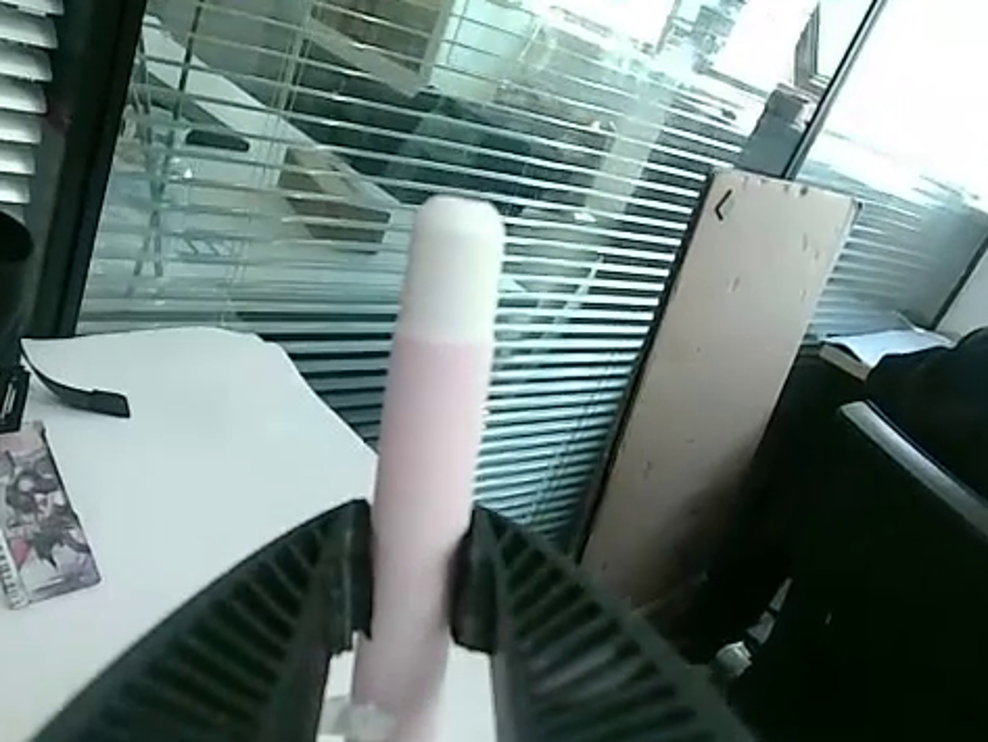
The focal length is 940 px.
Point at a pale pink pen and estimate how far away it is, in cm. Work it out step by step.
Location: (433, 423)
Endpoints: (374, 534), (457, 545)
Size in the image = √((457 − 374)² + (545 − 534)²) = 84 px
True size ≈ 1.1 cm
Depth = focal length × true size / size in the image = 940 × 1.1 / 84 = 12.3 cm
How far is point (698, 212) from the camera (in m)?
1.061
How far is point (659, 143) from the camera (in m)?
1.146
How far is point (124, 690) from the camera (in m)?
0.088
